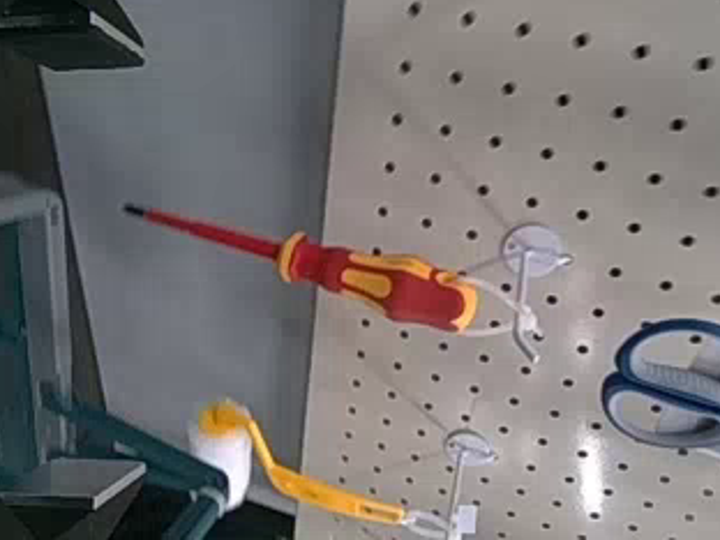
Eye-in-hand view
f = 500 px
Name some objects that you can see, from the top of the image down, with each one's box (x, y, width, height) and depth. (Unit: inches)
red and yellow screwdriver: [125, 205, 353, 127]; 9.3 in
white pegboard hook: [501, 224, 74, 138]; 11.7 in
yellow brush: [198, 402, 208, 124]; 13.0 in
white pegboard hook: [443, 429, 55, 111]; 15.0 in

